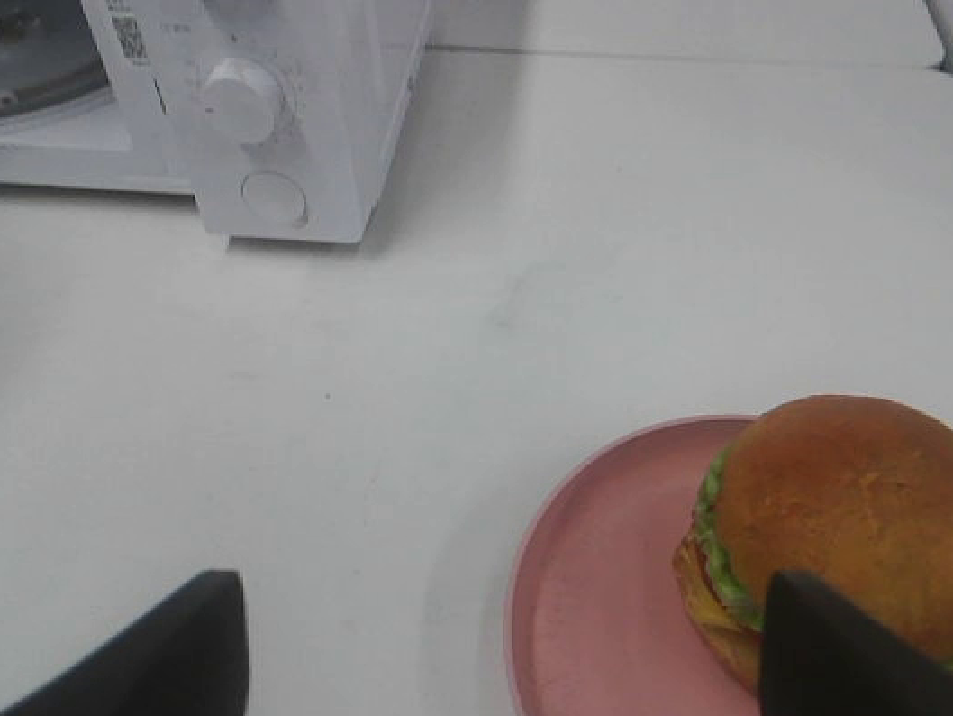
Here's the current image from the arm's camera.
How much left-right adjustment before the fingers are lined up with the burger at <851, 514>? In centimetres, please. It's 11.1 cm right.
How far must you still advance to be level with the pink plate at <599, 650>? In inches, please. Approximately 8.1 in.
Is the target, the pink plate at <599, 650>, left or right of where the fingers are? Right, I think.
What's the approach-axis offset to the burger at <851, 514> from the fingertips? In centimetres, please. 14.9 cm.
